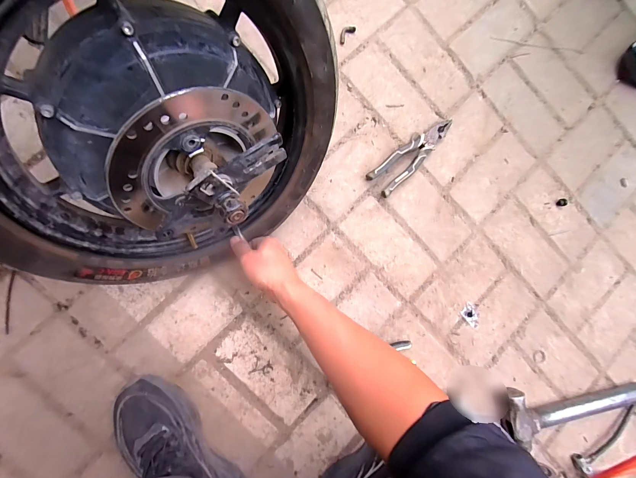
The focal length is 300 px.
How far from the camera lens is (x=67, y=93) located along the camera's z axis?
0.221 m

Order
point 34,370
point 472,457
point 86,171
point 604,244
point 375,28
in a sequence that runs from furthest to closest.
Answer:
point 604,244, point 375,28, point 34,370, point 86,171, point 472,457

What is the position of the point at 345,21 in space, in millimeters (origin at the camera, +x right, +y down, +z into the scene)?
(50, -392, 539)

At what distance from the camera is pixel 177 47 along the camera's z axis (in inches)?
9.19

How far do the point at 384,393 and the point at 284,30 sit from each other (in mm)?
337

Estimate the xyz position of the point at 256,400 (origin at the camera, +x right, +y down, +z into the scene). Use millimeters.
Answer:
(-100, 265, 489)

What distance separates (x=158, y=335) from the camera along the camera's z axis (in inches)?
18.27

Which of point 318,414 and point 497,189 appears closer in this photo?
point 318,414

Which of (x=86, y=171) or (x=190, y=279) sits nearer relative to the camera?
(x=86, y=171)

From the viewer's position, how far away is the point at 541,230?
1.987 ft

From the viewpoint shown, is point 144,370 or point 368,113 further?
point 368,113

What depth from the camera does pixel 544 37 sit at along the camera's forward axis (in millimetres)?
622

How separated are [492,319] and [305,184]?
17.42 inches

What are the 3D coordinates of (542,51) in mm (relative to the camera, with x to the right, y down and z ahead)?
(463, -388, 617)

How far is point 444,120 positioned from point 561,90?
0.280 metres

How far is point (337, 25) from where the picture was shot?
1.748 feet

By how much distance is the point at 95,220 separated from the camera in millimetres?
327

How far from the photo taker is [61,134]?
0.231m

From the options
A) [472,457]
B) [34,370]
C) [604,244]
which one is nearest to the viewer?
[472,457]

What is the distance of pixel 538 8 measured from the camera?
612 mm

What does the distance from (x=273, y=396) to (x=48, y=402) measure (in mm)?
323

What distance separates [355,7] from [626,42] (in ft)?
1.979

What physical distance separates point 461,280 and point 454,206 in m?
0.140
